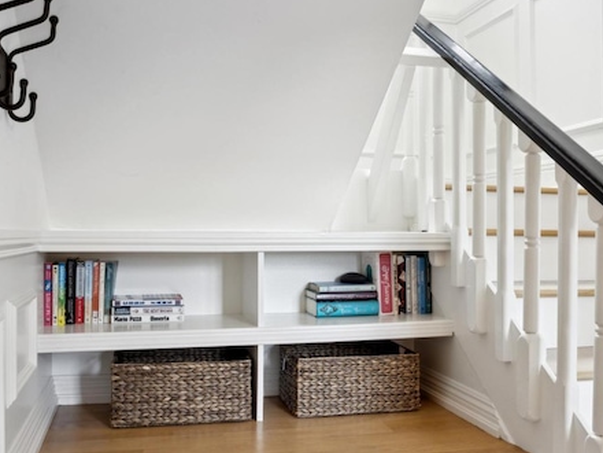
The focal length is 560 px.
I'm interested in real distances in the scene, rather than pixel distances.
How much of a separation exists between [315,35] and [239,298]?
993mm

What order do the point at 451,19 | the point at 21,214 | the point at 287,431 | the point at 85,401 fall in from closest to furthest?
the point at 21,214 → the point at 287,431 → the point at 85,401 → the point at 451,19

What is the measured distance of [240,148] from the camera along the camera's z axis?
1664mm

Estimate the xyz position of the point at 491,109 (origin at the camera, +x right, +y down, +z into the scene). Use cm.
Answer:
(79, -49, 238)

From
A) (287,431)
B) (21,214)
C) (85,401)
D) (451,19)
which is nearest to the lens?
(21,214)

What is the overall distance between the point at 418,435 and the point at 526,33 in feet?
6.03

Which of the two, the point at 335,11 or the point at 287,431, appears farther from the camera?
the point at 287,431

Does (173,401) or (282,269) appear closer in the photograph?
(173,401)

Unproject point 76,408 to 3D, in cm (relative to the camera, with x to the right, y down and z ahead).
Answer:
(-74, 60, 183)

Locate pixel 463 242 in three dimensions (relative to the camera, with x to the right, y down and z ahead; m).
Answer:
(0.50, 0.05, 1.73)

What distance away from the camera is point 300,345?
1955 mm

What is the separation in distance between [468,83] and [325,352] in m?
1.00

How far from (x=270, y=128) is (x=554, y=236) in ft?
3.41

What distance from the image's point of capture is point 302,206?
6.37 ft

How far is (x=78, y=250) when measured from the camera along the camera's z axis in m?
1.59

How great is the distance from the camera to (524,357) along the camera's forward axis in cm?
141

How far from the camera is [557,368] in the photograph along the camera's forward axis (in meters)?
1.34

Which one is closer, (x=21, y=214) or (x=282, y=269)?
(x=21, y=214)

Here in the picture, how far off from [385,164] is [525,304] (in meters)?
0.89

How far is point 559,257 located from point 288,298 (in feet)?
3.40

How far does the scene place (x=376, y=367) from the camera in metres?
1.76

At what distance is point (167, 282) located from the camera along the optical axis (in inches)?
77.6

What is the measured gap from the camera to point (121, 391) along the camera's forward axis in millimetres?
1615
